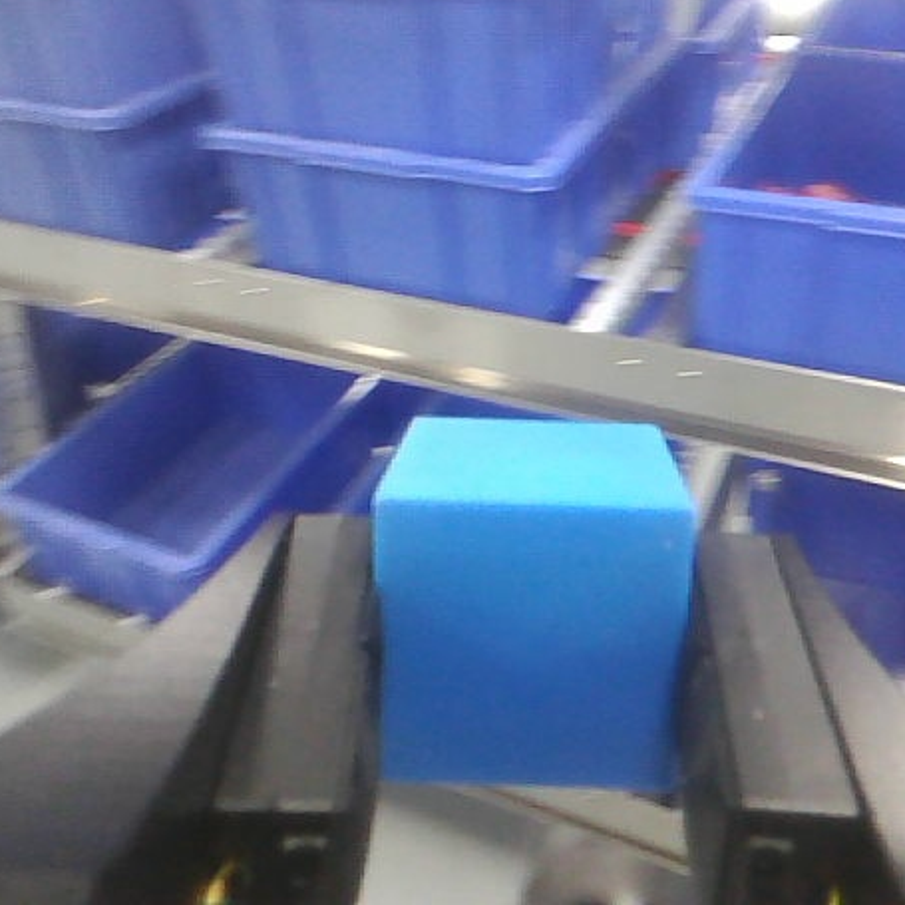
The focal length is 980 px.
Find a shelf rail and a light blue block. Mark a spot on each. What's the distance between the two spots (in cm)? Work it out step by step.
Shelf rail: at (490, 359), depth ≈ 97.0 cm
Light blue block: at (532, 595), depth ≈ 10.3 cm
Difference in the image plane ≈ 4.6 cm
Depth difference = 97.0 - 10.3 = 86.7 cm
Distance = √(difference in the image plane² + depth difference²) = √(4.6² + 86.7²) = 86.8 cm
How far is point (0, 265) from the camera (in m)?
1.204
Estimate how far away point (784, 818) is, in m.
0.074
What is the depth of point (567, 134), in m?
0.899
